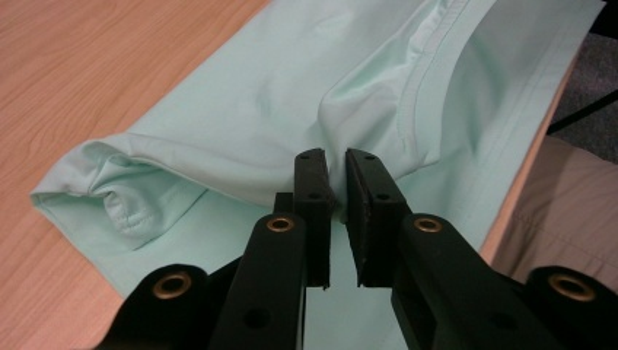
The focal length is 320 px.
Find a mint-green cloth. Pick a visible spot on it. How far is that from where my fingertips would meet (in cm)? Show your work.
Where the fingertips would meet: pixel (337, 180), depth ≈ 11.2 cm
Mint-green cloth: pixel (410, 82), depth ≈ 13.6 cm
Ahead = object depth - fingertip depth = 13.6 - 11.2 = 2.4 cm
Right of the fingertips ≈ 3.4 cm
Down from the fingertips ≈ -4.2 cm
Total distance = sqrt(ahead^2 + right^2 + down^2) = sqrt(2.4^2 + 3.4^2 + (-4.2)^2) = 5.9 cm
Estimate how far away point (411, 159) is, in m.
0.11
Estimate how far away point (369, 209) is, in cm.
8.3
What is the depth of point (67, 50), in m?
0.26
